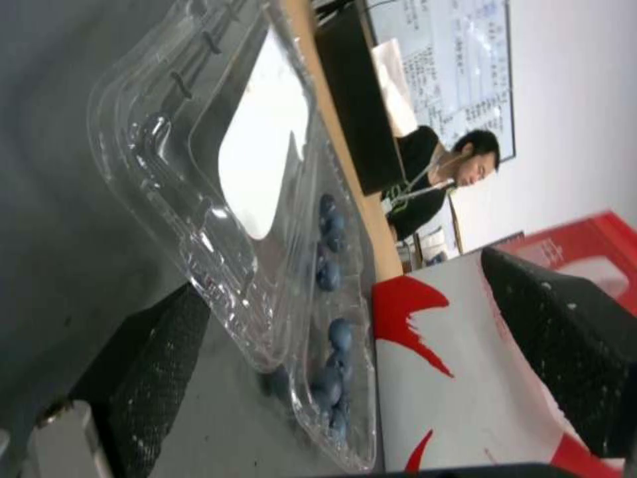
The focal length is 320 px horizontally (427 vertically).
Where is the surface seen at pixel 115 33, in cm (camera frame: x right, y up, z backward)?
(-8.1, 6.3, -12.9)

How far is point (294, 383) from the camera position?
187 millimetres

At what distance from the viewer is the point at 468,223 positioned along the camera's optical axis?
285.8cm

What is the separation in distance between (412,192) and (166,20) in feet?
6.083

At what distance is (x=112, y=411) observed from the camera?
66 millimetres

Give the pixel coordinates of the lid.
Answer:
[218,165]

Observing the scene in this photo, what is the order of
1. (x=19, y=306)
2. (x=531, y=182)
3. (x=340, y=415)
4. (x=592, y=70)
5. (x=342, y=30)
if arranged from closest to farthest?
(x=19, y=306) < (x=340, y=415) < (x=342, y=30) < (x=592, y=70) < (x=531, y=182)

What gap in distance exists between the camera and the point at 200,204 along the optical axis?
14.6 centimetres

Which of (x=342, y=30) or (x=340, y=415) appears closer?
(x=340, y=415)

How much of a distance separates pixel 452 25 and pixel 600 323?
8.227 ft

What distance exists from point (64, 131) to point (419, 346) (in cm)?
34.9

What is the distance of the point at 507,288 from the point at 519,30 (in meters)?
2.686

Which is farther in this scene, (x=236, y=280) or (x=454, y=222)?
(x=454, y=222)

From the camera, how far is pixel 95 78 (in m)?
0.115

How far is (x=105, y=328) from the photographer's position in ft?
0.323

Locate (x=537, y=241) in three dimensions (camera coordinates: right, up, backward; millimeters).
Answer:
(263, 0, -379)

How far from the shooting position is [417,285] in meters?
0.416

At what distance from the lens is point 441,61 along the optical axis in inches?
89.43
